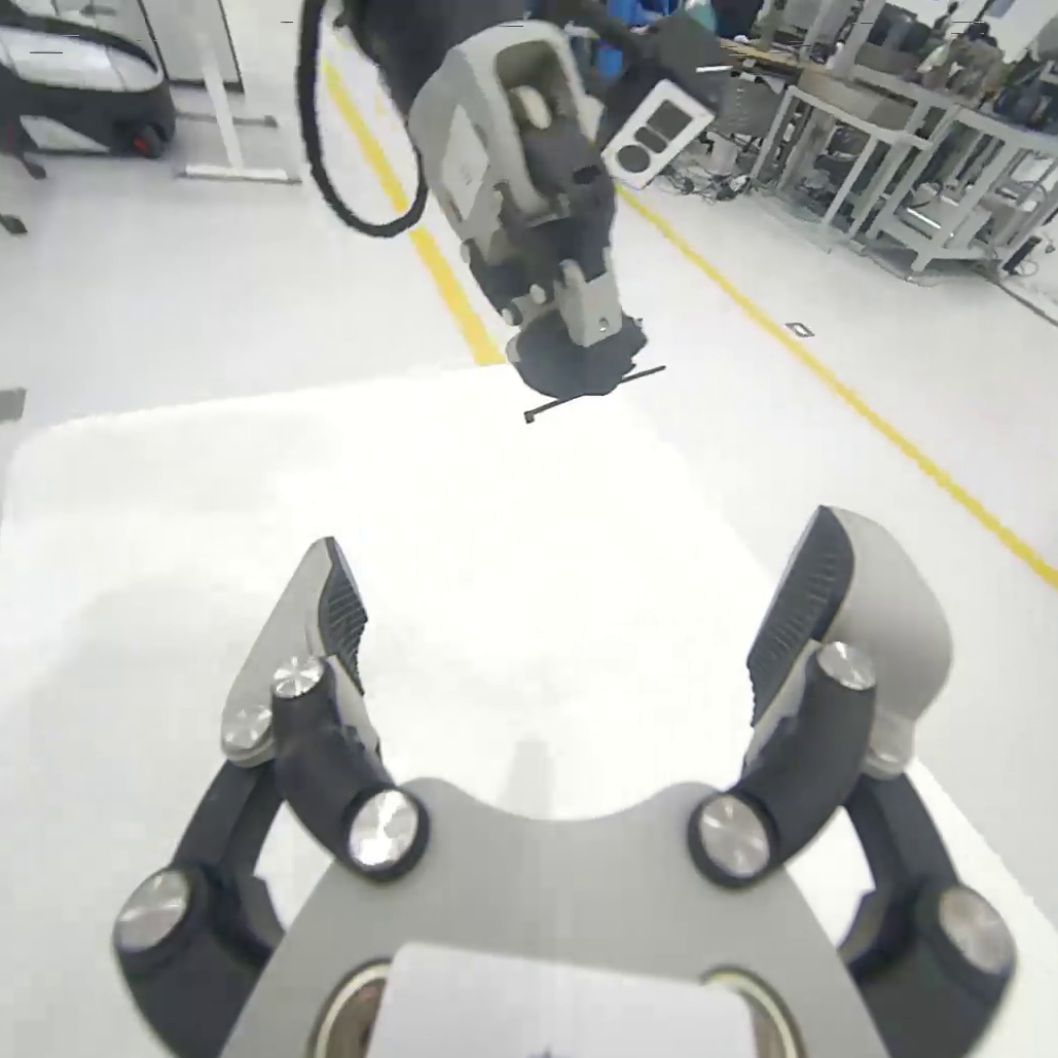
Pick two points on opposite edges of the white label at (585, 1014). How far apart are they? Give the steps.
True size ≈ 3.7 cm
Endpoints: (379, 1014), (749, 1014)
Apparent size = 749 − 379 = 370 px
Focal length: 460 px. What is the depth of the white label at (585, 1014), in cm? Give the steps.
Distance from the camera = focal length × true size ÷ apparent size = 460 × 3.7 ÷ 370 = 4.6 cm
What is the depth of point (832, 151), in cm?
331.3
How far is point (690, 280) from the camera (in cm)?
247.5
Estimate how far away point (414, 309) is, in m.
1.80
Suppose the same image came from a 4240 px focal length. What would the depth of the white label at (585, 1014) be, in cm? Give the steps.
Distance from the camera = focal length × true size ÷ apparent size = 4240 × 3.7 ÷ 370 = 42.4 cm
